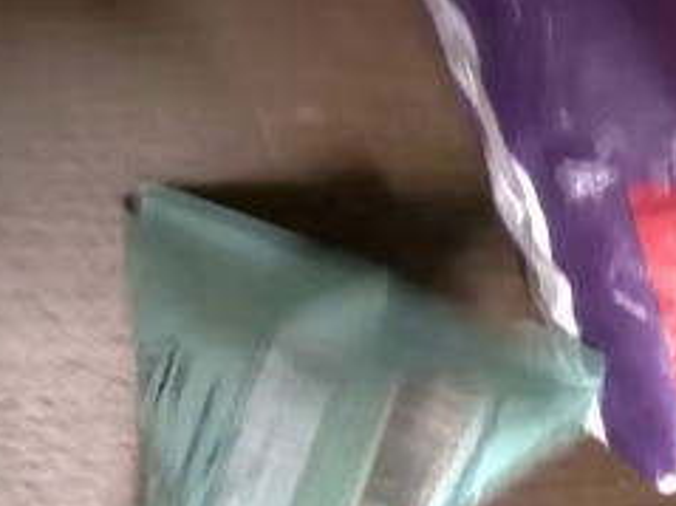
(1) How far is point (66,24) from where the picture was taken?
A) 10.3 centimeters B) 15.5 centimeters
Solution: B)
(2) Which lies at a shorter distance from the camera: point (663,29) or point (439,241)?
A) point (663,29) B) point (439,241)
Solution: A)
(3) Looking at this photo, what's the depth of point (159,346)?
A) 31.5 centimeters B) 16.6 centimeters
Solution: B)
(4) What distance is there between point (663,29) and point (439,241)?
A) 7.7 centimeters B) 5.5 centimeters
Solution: A)
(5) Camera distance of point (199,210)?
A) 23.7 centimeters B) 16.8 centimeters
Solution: B)
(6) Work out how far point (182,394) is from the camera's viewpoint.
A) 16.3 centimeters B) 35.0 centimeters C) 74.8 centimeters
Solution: A)
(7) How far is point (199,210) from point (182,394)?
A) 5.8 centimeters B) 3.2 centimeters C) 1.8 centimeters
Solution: B)
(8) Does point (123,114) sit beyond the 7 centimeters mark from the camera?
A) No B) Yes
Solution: B)
